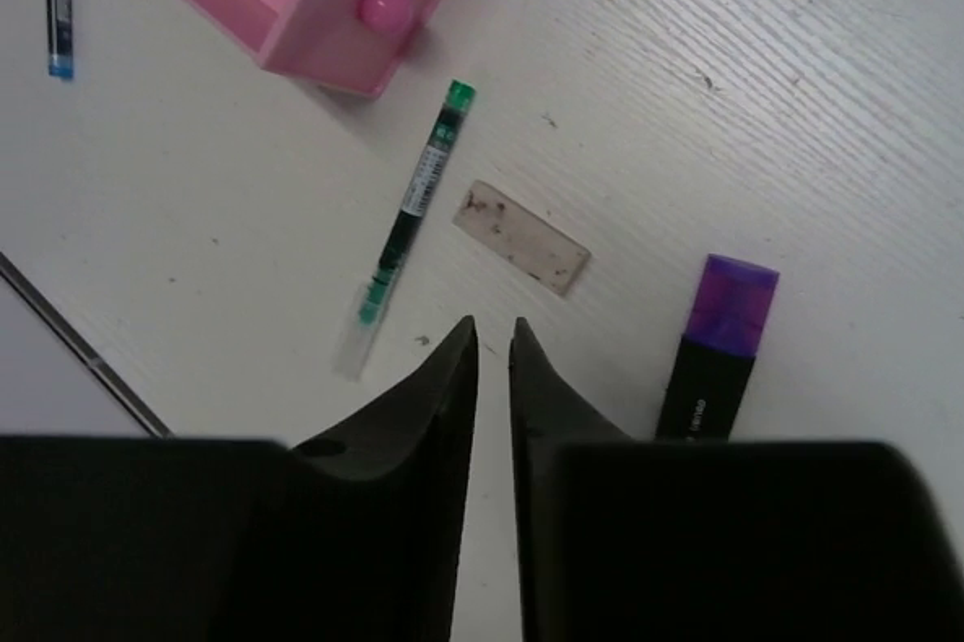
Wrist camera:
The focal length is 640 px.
In the left-right direction, how far is the green pen located at (374, 296) from the fingers?

Left by 5.8 cm

Along the gripper's pointing direction, would the green pen located at (374, 296) lie beyond a 5 cm advance? Write 1 for yes and 0 for no.

1

lateral offset of the purple-capped black marker located at (717, 353) from the gripper fingers?

Right by 7.7 cm

